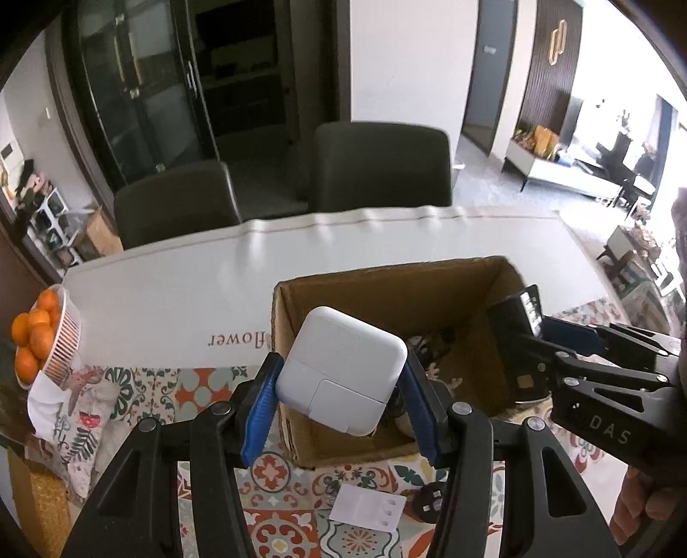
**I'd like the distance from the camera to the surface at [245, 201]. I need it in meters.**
1.752

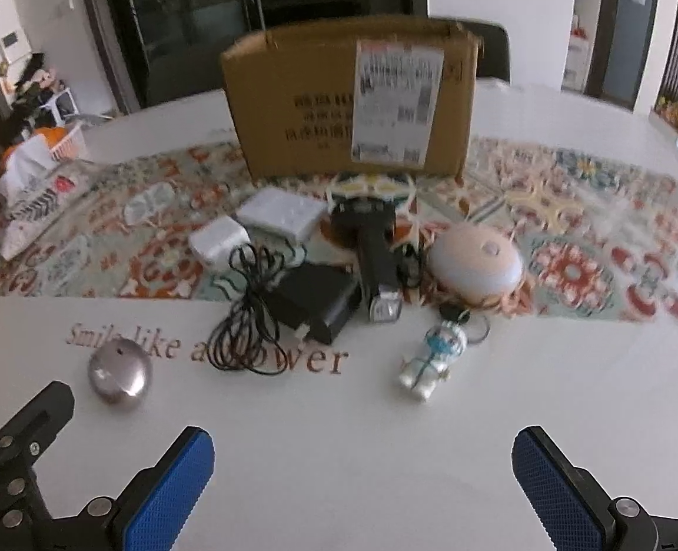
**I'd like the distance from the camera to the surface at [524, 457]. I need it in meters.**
0.091

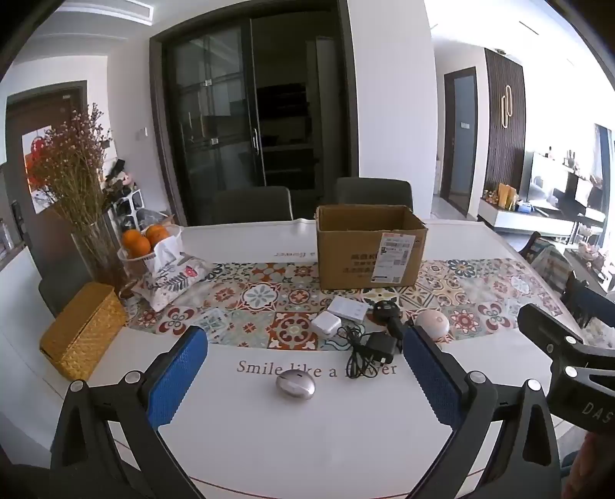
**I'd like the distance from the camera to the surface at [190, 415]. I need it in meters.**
0.295

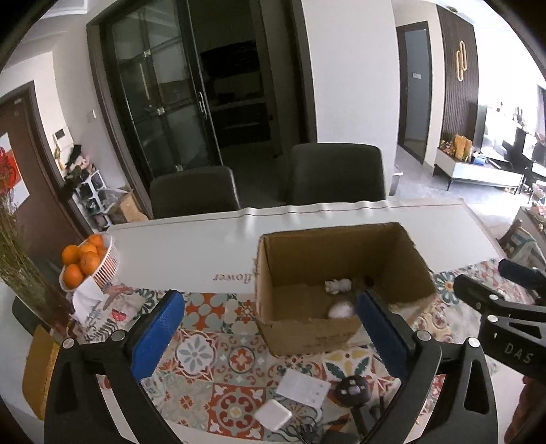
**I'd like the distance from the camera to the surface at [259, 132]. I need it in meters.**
3.056

